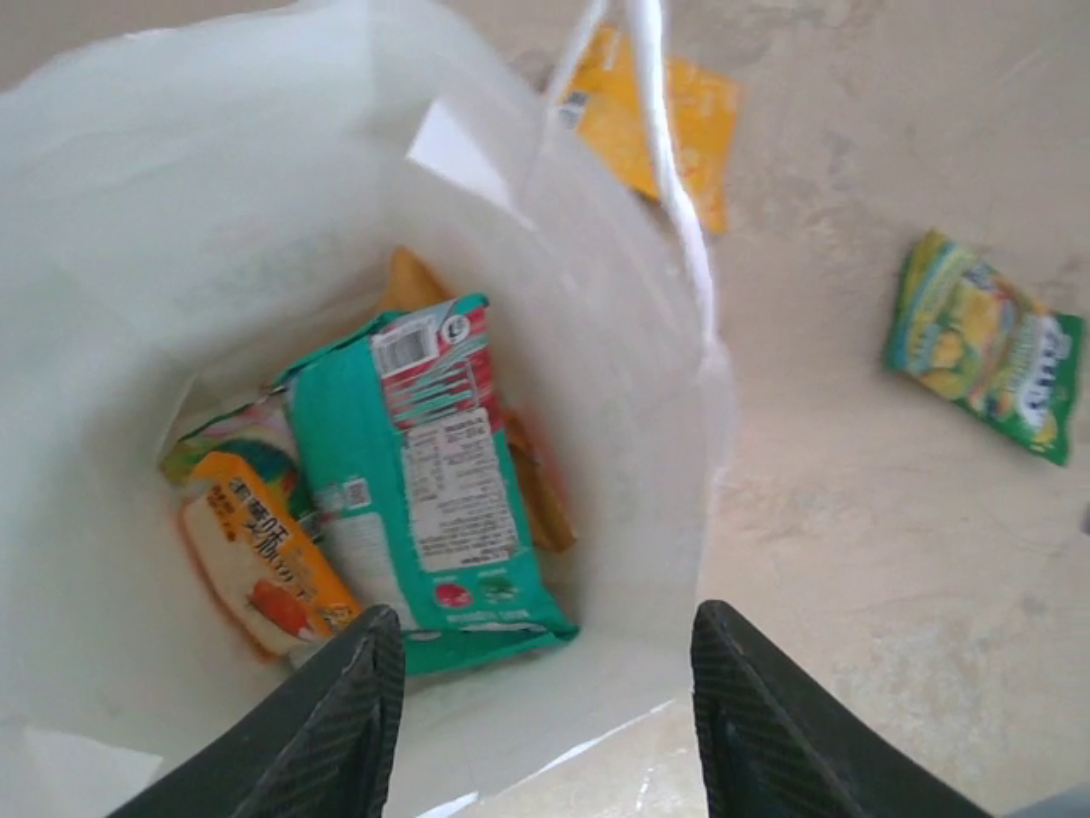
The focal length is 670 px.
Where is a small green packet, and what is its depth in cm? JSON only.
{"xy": [971, 336], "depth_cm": 49.0}
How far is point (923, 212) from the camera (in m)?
0.55
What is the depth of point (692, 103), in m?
0.48
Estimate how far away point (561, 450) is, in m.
0.28
